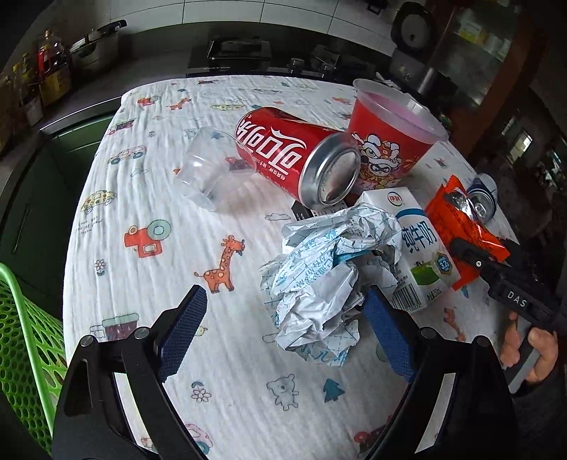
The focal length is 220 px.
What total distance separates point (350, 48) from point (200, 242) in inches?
46.67

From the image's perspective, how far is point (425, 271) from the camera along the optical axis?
0.141 meters

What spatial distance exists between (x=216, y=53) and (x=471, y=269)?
77.0 cm

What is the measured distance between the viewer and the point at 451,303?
178 millimetres

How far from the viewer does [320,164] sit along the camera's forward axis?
0.440ft

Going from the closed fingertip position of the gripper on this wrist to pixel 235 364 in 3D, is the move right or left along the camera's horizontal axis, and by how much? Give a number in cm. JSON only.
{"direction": "left", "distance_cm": 3.3}

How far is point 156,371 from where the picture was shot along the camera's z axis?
52 mm

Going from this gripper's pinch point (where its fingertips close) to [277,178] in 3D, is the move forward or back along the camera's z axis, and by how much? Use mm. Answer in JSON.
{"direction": "forward", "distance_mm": 31}

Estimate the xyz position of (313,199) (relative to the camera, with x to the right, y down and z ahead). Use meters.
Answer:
(0.019, -0.021, 0.153)

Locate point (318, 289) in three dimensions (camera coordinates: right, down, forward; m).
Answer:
(0.015, 0.028, 0.097)

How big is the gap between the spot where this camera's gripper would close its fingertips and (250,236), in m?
0.062

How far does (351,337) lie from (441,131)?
180mm

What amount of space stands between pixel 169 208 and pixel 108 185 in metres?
0.091

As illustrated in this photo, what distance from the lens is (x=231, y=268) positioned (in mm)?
160

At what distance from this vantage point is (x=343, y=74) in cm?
63.9

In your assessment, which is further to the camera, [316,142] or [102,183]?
[102,183]

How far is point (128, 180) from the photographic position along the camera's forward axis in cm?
18.3

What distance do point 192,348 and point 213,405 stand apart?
43mm

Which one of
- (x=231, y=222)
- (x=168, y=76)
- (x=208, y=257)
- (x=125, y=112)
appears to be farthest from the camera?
(x=168, y=76)

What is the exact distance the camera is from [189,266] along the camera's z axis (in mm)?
153

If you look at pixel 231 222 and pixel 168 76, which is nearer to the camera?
pixel 231 222

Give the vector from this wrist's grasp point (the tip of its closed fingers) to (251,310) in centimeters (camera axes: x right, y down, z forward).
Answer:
(-2.4, 2.3, 1.5)

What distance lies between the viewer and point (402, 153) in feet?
0.470

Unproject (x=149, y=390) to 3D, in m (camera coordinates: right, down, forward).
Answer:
(-0.040, 0.048, 0.041)

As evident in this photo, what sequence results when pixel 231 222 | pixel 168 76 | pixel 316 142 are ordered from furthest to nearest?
1. pixel 168 76
2. pixel 231 222
3. pixel 316 142

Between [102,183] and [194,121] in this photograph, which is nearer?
[102,183]

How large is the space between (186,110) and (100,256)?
246 millimetres
